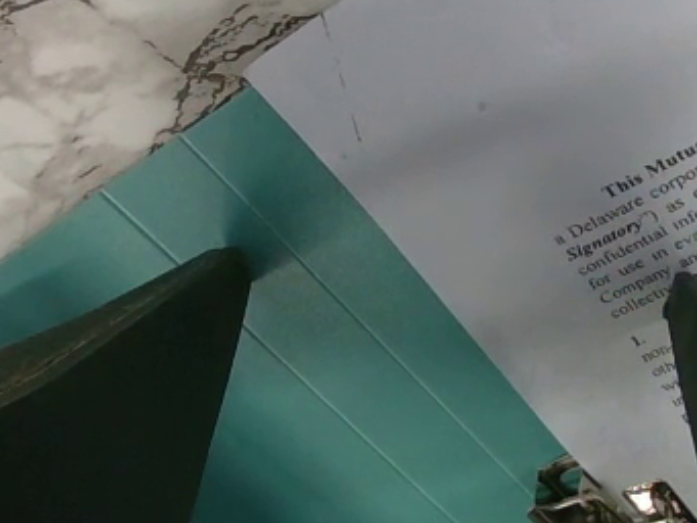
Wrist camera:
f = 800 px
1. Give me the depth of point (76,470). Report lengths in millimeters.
102 millimeters
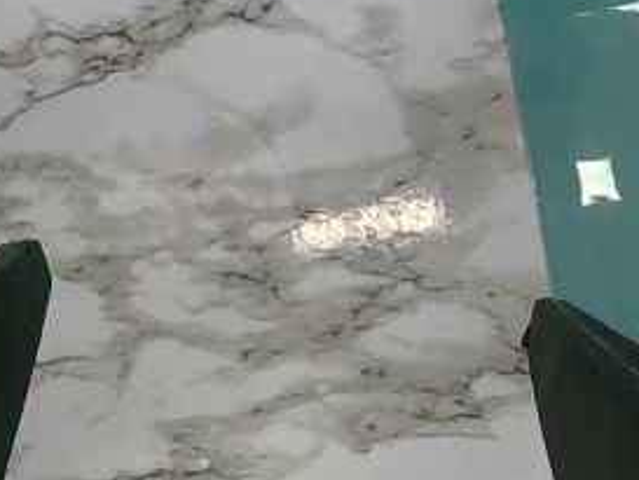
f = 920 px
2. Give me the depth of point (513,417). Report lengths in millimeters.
309 millimeters
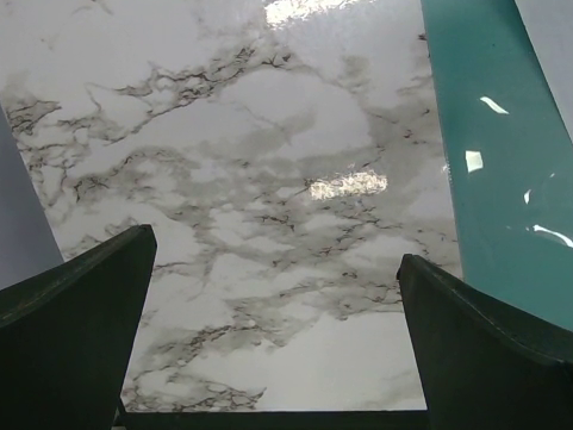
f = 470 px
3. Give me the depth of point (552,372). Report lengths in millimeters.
63 millimeters
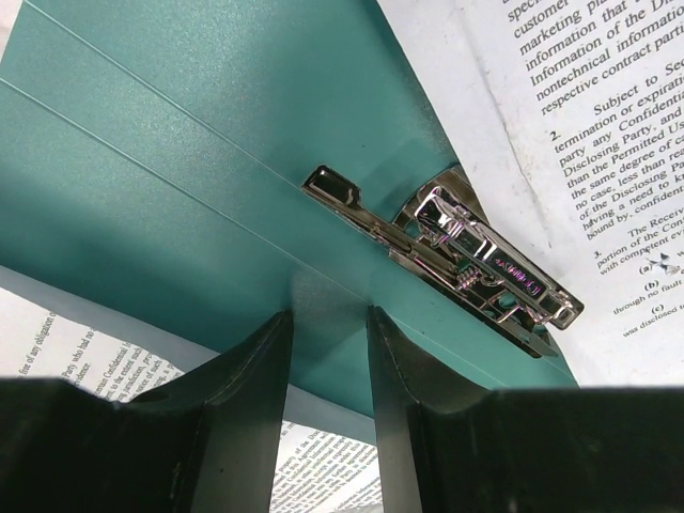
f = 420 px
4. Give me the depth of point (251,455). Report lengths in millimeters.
87 millimeters
